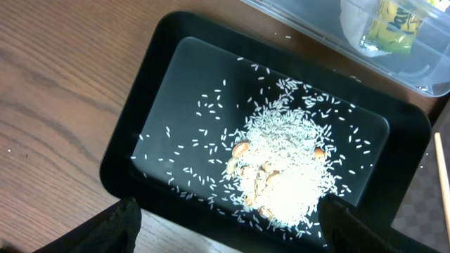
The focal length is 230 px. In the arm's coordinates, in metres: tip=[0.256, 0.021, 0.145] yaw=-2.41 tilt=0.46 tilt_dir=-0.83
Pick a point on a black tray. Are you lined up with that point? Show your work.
Black tray: at (140, 105)
Spot straight below the gripper: (226, 158)
Offset right in the image ≈ -0.089 m
Offset up in the image ≈ 0.055 m
Image right, in the arm's axes = (cos(yaw), sin(yaw)) = (cos(-2.41), sin(-2.41)) = (-0.744, -0.668)
Image up, in the arm's axes = (-sin(yaw), cos(yaw)) = (0.668, -0.744)
Move = offset right × image right + offset up × image up = -0.089 × (-0.744, -0.668) + 0.055 × (0.668, -0.744) = (0.103, 0.019) m
Goal = tip + move = (0.256, 0.021) + (0.103, 0.019) = (0.359, 0.040) m
Distance to move = √(0.103² + 0.019²) = 0.105 m
Lined up (within 0.02 m)? 0.105 ≥ 0.02, so no
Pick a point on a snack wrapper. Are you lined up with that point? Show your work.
Snack wrapper: at (394, 17)
Spot straight below the gripper: (226, 158)
Offset right in the image ≈ 0.149 m
Offset up in the image ≈ 0.135 m
Image right, in the arm's axes = (cos(yaw), sin(yaw)) = (cos(-2.41), sin(-2.41)) = (-0.744, -0.668)
Image up, in the arm's axes = (-sin(yaw), cos(yaw)) = (0.668, -0.744)
Move = offset right × image right + offset up × image up = 0.149 × (-0.744, -0.668) + 0.135 × (0.668, -0.744) = (-0.021, -0.200) m
Goal = tip + move = (0.256, 0.021) + (-0.021, -0.200) = (0.235, -0.179) m
Distance to move = √((-0.021)² + (-0.200)²) = 0.201 m
Lined up (within 0.02 m)? 0.201 ≥ 0.02, so no
